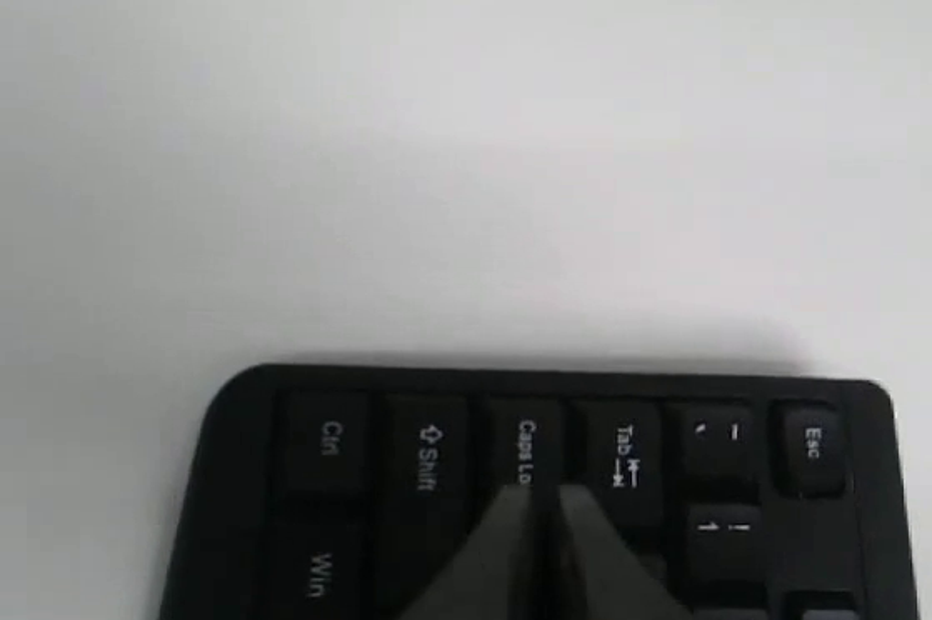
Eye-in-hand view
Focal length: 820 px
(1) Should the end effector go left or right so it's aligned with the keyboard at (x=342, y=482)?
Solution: left
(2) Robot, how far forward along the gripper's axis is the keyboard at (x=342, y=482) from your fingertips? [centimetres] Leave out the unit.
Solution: 3.6
